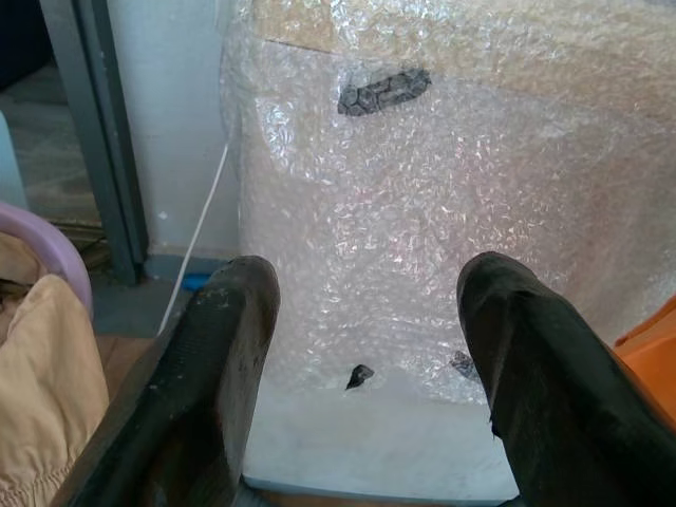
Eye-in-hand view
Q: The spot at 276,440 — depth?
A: 612 mm
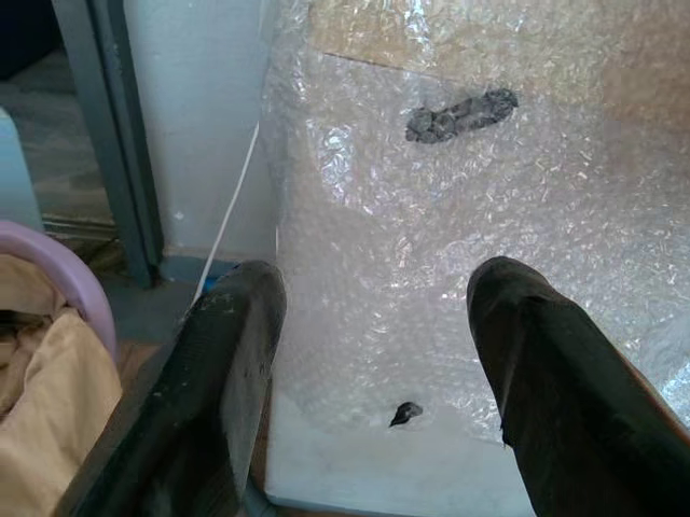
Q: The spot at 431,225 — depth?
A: 252 mm
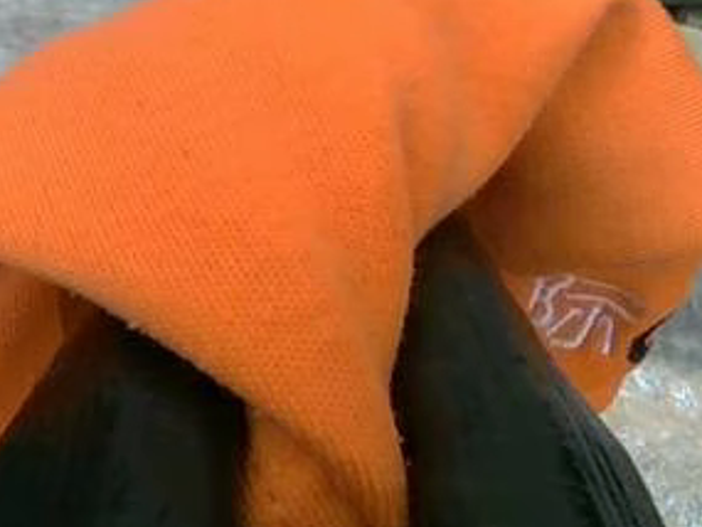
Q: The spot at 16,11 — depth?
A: 317 mm
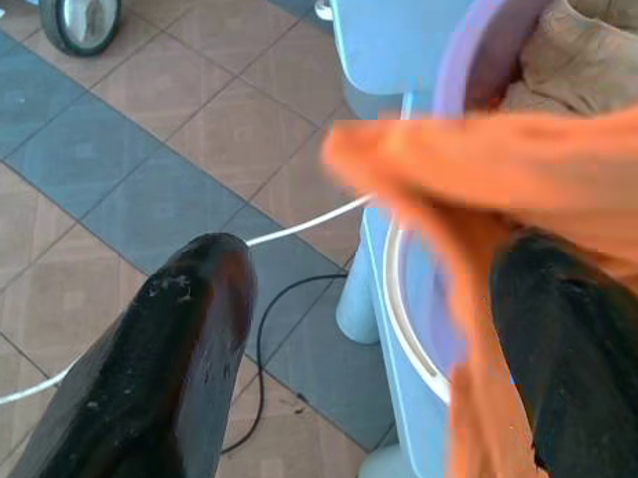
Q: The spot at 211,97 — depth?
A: 1029 mm
